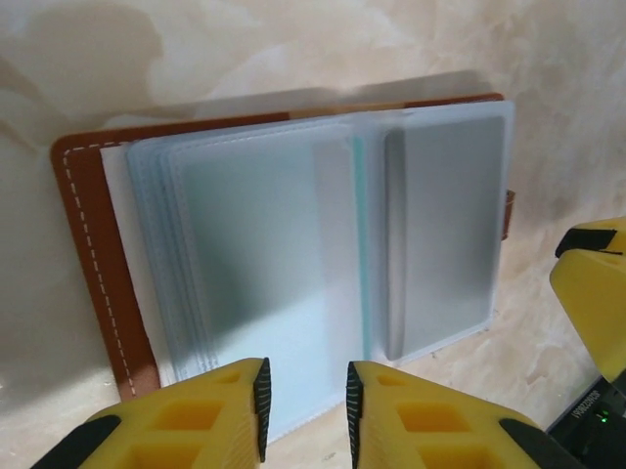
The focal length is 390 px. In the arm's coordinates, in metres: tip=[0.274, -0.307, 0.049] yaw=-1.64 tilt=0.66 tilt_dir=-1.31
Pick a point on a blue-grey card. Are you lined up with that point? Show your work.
Blue-grey card: pixel (254, 244)
Spot straight below the gripper: (268, 343)
Gap right in the picture ≈ -0.004 m
Gap up in the picture ≈ 0.030 m
Picture right, in the arm's axes = (cos(yaw), sin(yaw)) = (cos(-1.64), sin(-1.64)) = (-0.069, -0.998)
Picture up, in the arm's axes = (-sin(yaw), cos(yaw)) = (0.998, -0.069)
Move = gap right × picture right + gap up × picture up = -0.004 × (-0.069, -0.998) + 0.030 × (0.998, -0.069) = (0.030, 0.002) m
Goal = tip + move = (0.274, -0.307) + (0.030, 0.002) = (0.304, -0.305) m
Length of the move = √(0.030² + 0.002²) = 0.030 m
Lined up (within 0.02 m)? 0.030 ≥ 0.02, so no
